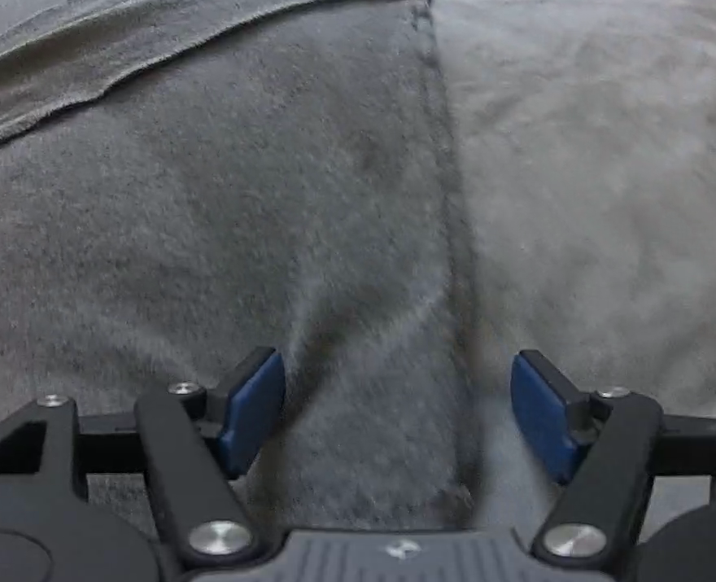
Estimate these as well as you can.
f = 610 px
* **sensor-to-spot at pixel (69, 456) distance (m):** 0.073
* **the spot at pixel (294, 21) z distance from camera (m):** 0.260
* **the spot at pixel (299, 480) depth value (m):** 0.145
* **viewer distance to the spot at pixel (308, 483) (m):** 0.145
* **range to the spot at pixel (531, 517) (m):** 0.135
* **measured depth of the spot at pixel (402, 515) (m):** 0.138
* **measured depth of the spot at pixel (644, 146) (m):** 0.202
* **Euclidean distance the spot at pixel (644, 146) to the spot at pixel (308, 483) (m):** 0.166
